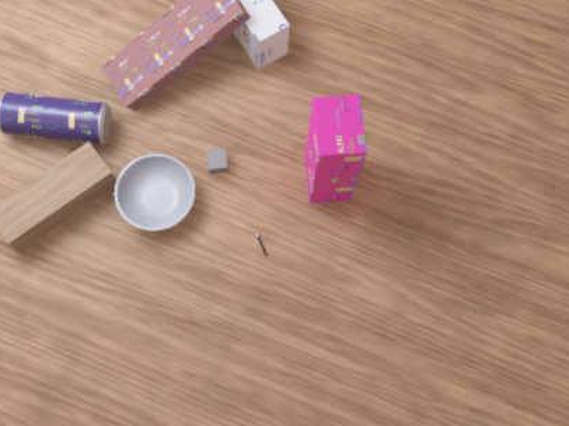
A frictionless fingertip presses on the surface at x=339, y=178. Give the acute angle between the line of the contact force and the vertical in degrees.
90 degrees.

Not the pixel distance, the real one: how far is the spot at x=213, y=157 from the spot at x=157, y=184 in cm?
7.8 centimetres.

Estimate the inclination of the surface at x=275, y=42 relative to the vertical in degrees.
0 degrees.

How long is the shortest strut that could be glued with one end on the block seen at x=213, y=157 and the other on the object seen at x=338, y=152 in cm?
9.8 centimetres.

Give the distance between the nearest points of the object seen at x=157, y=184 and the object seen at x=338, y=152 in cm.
14.0 centimetres.

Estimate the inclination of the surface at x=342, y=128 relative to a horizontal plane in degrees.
0 degrees.

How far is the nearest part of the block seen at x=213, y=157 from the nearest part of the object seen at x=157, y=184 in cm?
2.6 centimetres.

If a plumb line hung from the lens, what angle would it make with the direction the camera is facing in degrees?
17 degrees.

